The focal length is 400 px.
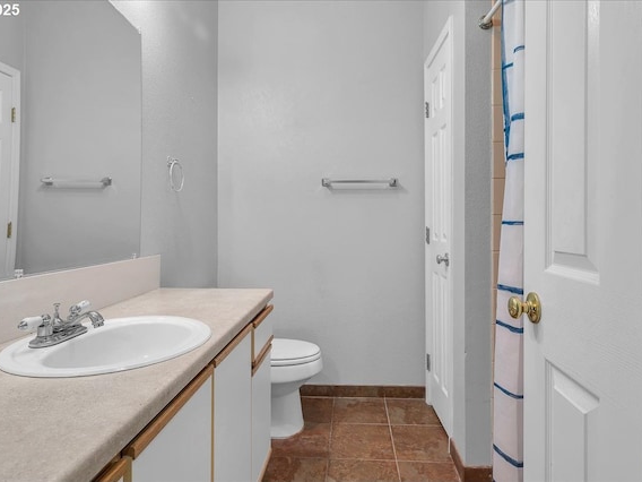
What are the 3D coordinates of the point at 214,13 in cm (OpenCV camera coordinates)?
(-69, -147, 257)

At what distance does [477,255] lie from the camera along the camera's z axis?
5.48 feet

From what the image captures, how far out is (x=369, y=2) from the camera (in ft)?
8.38

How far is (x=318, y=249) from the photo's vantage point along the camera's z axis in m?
2.60

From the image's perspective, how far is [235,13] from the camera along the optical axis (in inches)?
103

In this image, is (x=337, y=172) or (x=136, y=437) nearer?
(x=136, y=437)

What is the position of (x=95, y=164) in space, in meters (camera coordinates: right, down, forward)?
(-0.79, -0.27, 1.40)

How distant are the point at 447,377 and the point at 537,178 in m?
1.42

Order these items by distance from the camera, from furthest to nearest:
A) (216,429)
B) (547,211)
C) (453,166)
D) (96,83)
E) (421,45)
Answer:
(421,45)
(453,166)
(96,83)
(216,429)
(547,211)

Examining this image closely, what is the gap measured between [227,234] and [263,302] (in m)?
1.17

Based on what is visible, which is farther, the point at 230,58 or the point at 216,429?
the point at 230,58

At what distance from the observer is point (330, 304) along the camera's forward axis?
2601mm

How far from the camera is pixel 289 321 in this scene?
2624 mm

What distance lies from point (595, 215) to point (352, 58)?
2236mm

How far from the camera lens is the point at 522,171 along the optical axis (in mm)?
1115

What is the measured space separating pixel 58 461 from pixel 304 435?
180cm

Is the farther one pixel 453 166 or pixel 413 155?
pixel 413 155

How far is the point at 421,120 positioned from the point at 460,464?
6.32 ft

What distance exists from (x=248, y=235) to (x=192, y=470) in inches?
73.8

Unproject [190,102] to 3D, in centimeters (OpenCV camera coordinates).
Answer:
(-72, -76, 221)

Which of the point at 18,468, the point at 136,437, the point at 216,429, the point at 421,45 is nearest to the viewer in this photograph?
the point at 18,468

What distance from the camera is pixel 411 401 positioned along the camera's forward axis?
2.51 metres

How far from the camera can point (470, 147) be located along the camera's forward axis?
5.45 ft
